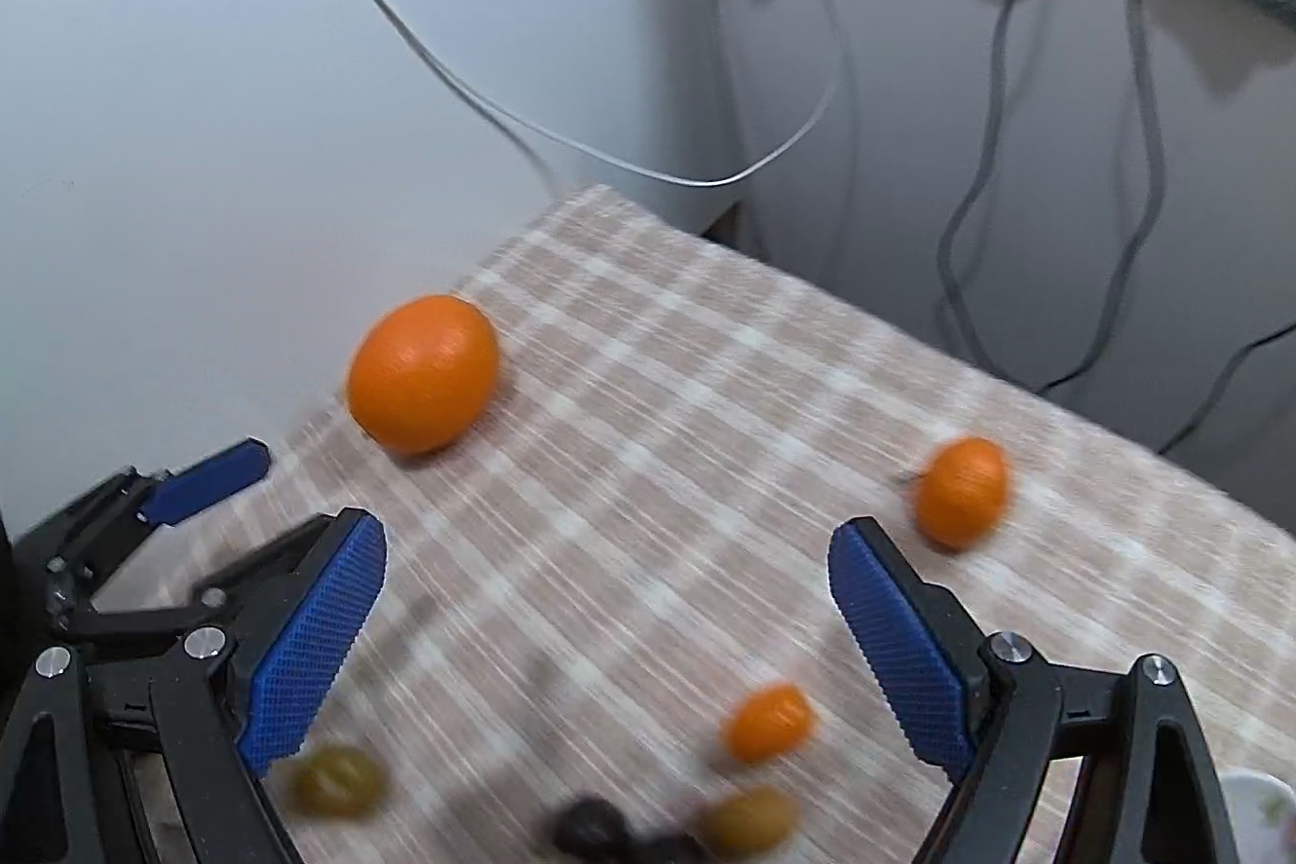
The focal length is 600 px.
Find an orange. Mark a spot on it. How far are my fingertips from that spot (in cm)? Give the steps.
Where the fingertips would meet: pixel (607, 520), depth ≈ 12.9 cm
Orange: pixel (427, 371), depth ≈ 24.1 cm
Forward = object depth − fingertip depth = 24.1 − 12.9 = 11.2 cm
Right of the fingertips ≈ -7.3 cm
Down from the fingertips ≈ -3.0 cm
Distance = √(forward² + right² + down²) = √(11.2² + (-7.3)² + (-3.0)²) = 13.7 cm
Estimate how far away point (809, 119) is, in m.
0.416
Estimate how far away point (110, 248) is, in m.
0.203
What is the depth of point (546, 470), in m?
0.246
